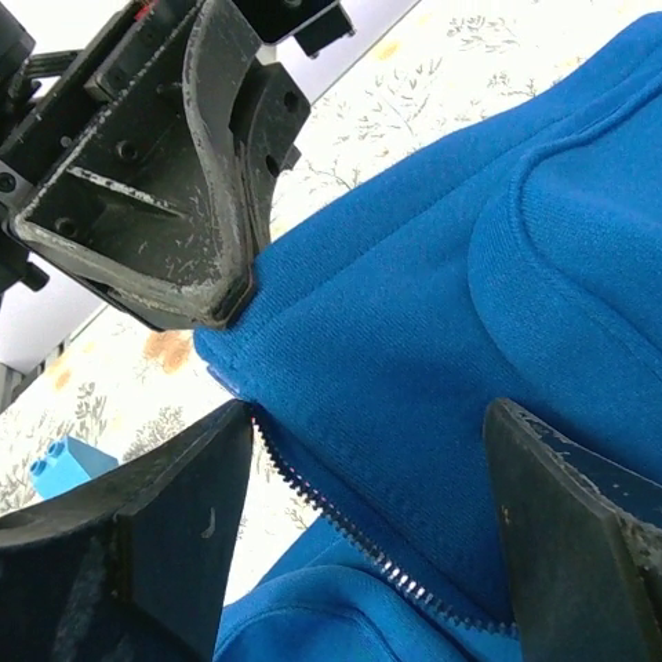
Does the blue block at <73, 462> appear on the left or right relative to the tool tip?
Left.
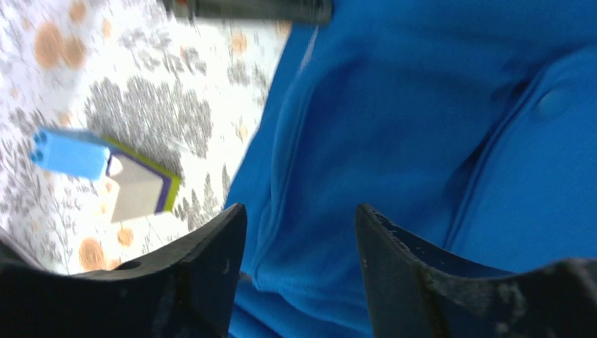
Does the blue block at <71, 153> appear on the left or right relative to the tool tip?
Left.
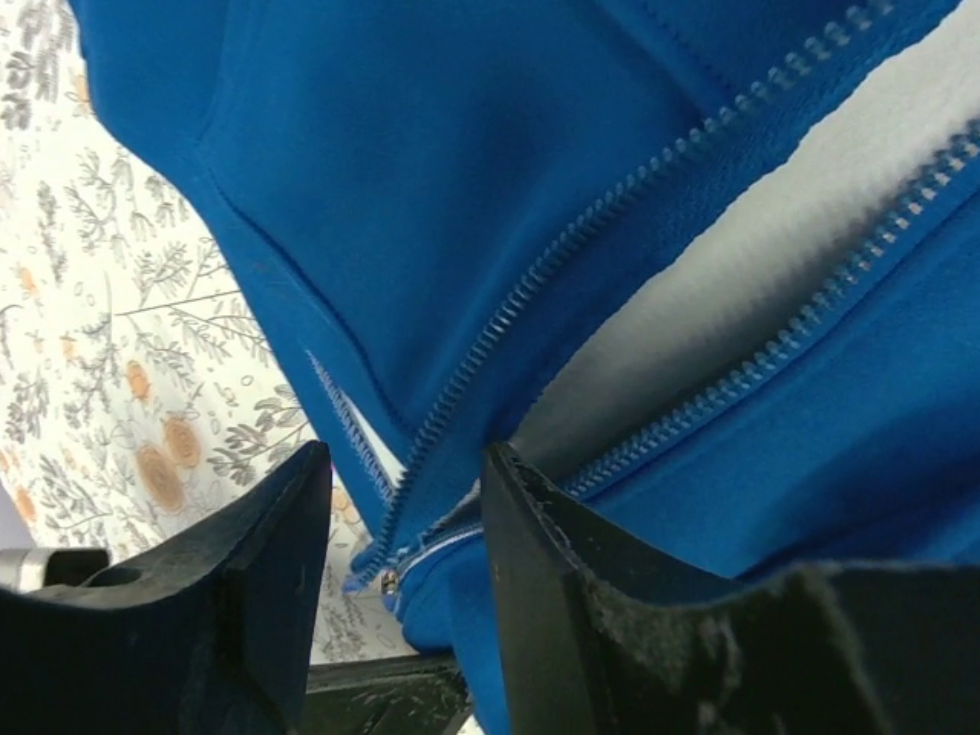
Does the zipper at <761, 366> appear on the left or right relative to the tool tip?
Right.
